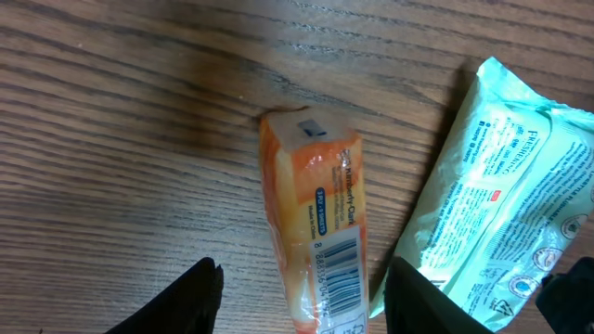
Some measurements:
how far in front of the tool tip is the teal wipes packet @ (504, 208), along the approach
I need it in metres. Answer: About 0.039 m, forward only.
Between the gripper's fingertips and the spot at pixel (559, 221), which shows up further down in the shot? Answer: The gripper's fingertips are further down in the shot.
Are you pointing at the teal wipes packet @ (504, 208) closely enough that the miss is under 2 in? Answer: no
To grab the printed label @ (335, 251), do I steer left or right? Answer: Right, no doubt.
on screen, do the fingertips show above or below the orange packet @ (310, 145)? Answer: The fingertips appear below the orange packet @ (310, 145) in the image.
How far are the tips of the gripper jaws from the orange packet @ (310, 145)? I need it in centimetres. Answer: I estimate 4.5 cm.
